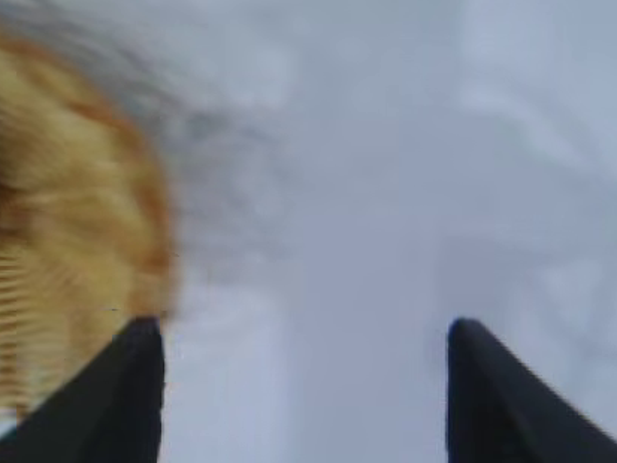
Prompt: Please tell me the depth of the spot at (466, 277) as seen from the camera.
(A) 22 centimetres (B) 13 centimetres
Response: A

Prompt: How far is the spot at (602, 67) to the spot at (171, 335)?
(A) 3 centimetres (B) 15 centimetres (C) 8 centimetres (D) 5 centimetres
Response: B

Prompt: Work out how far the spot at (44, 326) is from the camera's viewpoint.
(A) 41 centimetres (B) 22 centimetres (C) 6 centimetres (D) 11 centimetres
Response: B

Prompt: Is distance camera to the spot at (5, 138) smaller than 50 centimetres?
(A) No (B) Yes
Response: B

